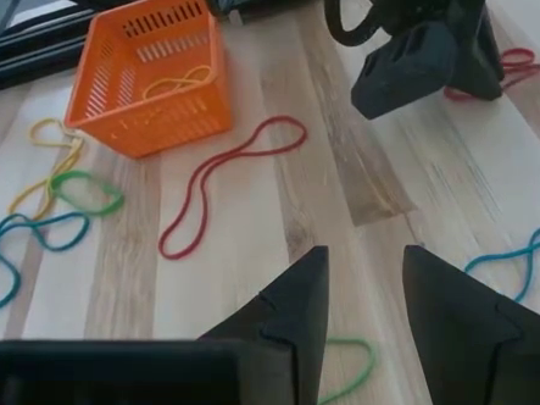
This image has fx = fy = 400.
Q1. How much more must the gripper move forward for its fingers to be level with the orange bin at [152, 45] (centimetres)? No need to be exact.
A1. 31 cm

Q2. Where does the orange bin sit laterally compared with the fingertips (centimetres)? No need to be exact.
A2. left 18 cm

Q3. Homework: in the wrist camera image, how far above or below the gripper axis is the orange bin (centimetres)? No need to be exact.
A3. up 6 cm

